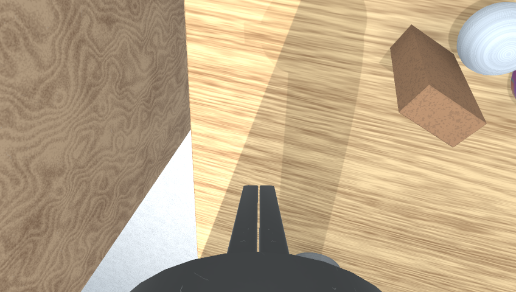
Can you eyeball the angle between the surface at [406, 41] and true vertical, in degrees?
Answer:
0 degrees
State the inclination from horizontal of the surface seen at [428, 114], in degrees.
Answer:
0 degrees
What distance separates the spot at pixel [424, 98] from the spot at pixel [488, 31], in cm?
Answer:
8.6 cm
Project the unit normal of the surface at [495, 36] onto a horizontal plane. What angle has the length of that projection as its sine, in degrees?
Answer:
36 degrees
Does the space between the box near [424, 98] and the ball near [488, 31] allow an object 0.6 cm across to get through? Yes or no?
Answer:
no
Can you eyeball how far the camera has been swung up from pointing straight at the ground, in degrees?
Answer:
42 degrees
